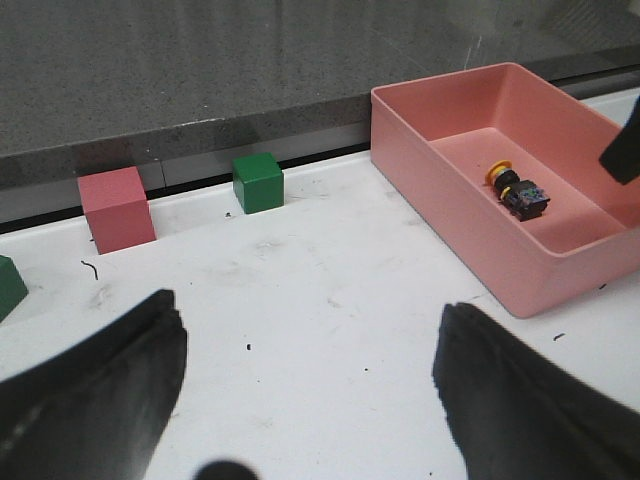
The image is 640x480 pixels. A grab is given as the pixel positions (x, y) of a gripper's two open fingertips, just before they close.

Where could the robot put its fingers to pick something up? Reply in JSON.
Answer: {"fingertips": [[225, 192], [288, 181]]}

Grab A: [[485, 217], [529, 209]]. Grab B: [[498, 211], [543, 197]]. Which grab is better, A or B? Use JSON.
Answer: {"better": "B", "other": "finger_hits_object"}

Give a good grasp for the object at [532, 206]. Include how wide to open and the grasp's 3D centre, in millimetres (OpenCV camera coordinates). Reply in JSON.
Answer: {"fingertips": [[475, 185], [524, 177]], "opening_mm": 72, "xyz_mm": [230, -46, 631]}

